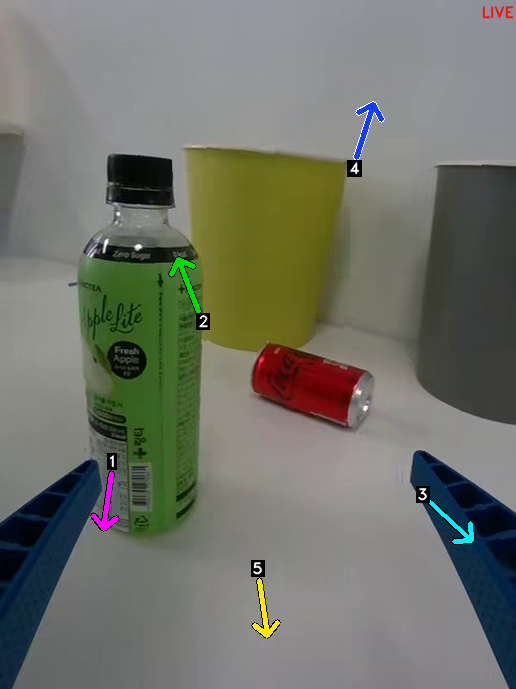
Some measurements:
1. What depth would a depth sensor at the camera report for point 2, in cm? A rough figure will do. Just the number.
20
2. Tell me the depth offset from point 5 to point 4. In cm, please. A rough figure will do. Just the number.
33
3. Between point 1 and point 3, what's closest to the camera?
point 3
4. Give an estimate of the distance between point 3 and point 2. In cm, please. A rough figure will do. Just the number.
16
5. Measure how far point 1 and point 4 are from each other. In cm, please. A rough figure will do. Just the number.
56
